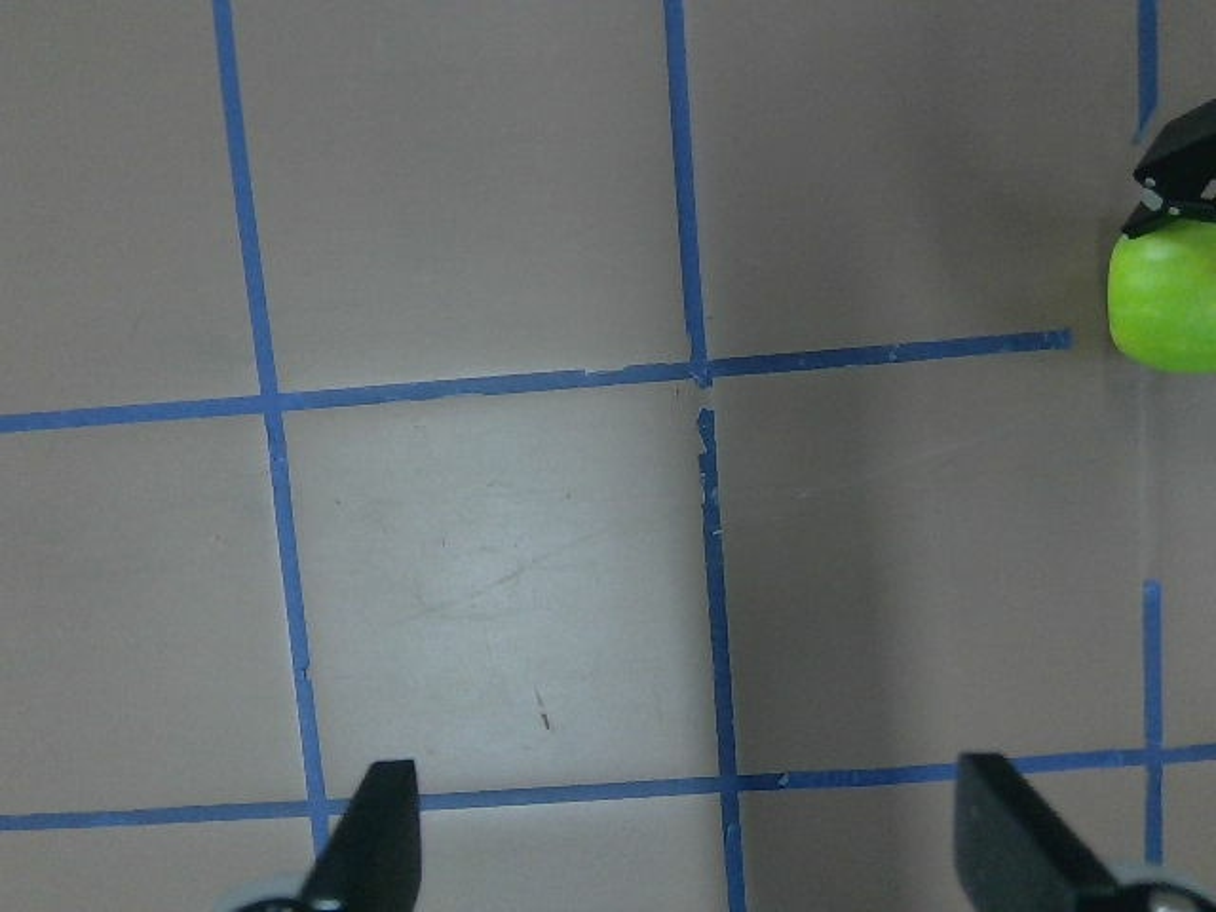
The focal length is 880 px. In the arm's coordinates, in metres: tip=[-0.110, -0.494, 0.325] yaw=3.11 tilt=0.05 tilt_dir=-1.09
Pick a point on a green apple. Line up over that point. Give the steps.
Green apple: at (1163, 270)
Where the gripper would land: (656, 522)
Gap right in the image ≈ 0.236 m
Gap up in the image ≈ 0.124 m
Image right, in the arm's axes = (cos(yaw), sin(yaw)) = (cos(3.11), sin(3.11)) = (-1.000, 0.032)
Image up, in the arm's axes = (-sin(yaw), cos(yaw)) = (-0.032, -1.000)
Move = gap right × image right + gap up × image up = 0.236 × (-1.000, 0.032) + 0.124 × (-0.032, -1.000) = (-0.240, -0.116) m
New position = tip + move = (-0.110, -0.494) + (-0.240, -0.116) = (-0.350, -0.610) m
Distance to move = √((-0.240)² + (-0.116)²) = 0.267 m
Lined up to begin with (within 0.02 m)? 0.267 ≥ 0.02, so no
